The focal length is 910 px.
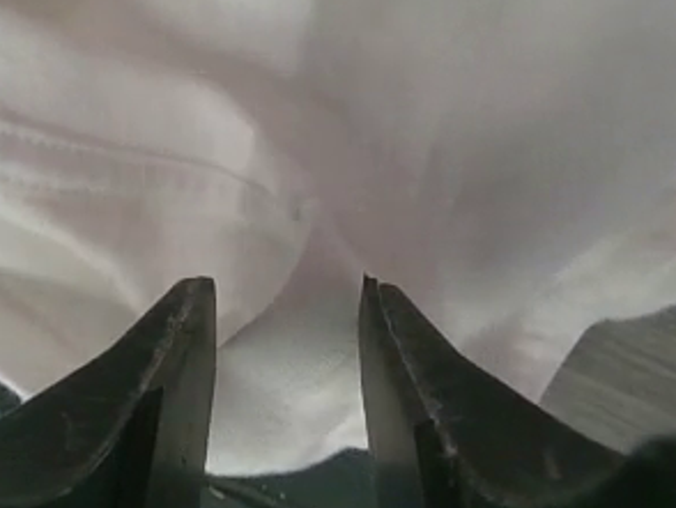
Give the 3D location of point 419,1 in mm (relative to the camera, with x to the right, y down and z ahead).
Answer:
(14, -43, 153)

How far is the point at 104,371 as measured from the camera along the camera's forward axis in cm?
10.3

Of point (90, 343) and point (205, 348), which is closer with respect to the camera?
point (205, 348)

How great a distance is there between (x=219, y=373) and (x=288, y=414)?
0.016 meters

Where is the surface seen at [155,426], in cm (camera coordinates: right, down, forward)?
(-1.8, 1.7, 8.8)

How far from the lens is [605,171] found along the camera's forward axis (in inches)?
6.39

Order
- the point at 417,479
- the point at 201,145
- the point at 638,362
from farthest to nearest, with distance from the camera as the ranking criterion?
the point at 638,362 > the point at 201,145 > the point at 417,479

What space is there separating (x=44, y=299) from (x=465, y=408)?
10.6 centimetres

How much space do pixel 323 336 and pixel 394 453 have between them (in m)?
0.077

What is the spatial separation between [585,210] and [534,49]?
3.1 centimetres

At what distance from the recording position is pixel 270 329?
0.538 feet

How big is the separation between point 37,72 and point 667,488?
12.6cm

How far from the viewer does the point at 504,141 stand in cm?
16.1

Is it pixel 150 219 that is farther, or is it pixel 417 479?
pixel 150 219

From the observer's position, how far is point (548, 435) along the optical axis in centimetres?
8.6

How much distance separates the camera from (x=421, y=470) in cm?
7.5

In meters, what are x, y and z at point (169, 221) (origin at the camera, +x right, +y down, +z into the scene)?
(-0.029, -0.006, 0.156)

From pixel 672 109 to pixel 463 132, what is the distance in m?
0.036

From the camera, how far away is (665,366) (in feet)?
0.640

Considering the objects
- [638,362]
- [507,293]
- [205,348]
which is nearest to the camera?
[205,348]

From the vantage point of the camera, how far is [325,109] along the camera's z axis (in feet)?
0.520

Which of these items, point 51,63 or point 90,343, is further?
point 90,343

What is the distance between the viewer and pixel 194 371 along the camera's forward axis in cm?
12.0
